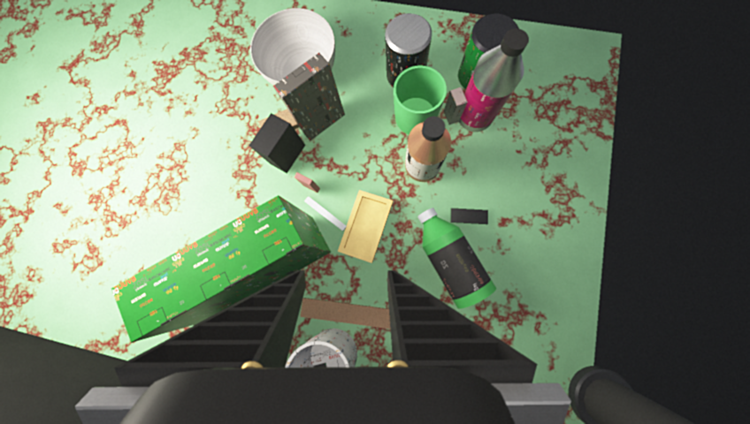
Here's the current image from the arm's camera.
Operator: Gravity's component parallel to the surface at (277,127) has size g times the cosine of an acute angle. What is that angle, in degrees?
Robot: 90
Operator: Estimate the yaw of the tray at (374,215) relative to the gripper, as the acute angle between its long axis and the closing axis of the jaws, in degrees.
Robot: 71
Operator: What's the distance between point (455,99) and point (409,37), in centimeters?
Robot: 12.0
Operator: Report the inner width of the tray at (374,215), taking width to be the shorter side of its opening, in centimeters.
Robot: 4.5
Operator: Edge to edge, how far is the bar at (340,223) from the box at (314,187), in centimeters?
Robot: 1.3
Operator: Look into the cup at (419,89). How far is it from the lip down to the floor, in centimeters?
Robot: 8.2
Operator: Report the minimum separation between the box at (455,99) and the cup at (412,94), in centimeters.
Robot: 1.1
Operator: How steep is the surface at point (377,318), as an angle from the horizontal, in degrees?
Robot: 0
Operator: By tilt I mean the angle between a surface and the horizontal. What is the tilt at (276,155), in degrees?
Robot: 90
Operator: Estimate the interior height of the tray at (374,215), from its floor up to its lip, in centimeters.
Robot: 0.9
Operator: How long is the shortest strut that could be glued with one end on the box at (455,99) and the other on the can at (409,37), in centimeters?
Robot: 6.7
